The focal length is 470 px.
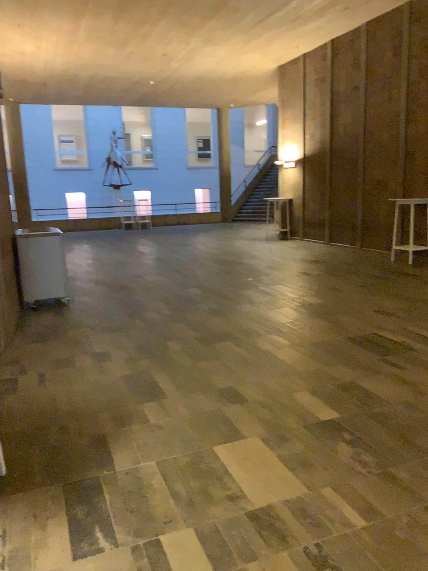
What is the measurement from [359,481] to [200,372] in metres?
1.75

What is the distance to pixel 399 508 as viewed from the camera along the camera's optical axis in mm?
2246

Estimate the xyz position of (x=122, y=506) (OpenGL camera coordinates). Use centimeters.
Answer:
(-44, -111, -232)

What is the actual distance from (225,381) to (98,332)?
1.77m

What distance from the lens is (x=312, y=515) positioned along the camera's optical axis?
7.26 ft

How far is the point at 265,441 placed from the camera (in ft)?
9.39

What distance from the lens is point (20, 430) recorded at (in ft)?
10.1

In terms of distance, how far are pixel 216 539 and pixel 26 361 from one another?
2.84 m

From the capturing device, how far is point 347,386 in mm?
3625

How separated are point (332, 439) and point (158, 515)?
1166 millimetres

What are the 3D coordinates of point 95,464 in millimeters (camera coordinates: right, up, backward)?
(-666, -1049, -2691)

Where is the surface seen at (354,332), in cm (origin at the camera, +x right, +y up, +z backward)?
(146, -55, -491)

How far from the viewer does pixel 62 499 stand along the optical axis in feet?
7.87

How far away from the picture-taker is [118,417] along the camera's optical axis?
3229 millimetres

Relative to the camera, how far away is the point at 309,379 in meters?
3.77

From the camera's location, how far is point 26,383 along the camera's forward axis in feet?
12.6
